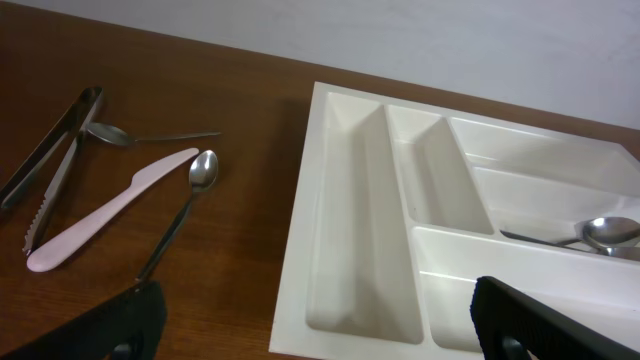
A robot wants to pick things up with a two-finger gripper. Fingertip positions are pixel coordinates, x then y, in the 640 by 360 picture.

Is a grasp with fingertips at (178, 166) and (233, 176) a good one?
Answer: Yes

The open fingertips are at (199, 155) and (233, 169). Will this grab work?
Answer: No

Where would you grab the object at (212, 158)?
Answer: [[181, 171], [227, 179]]

